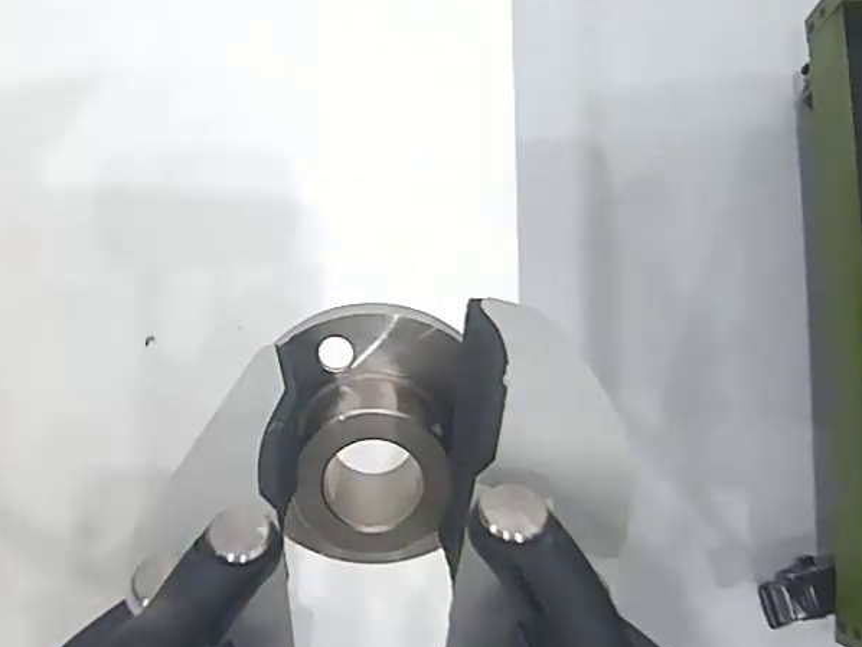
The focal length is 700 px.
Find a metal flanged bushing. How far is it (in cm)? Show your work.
Location: (375, 371)
Endpoints: (369, 306), (369, 561)
Apparent span = 561 - 306 = 255 px
Real span: about 4.6 cm
Depth = focal length * real span / apparent span = 700 * 4.6 / 255 = 12.6 cm
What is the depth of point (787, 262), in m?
0.807
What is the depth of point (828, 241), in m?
0.696
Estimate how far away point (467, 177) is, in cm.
23.5
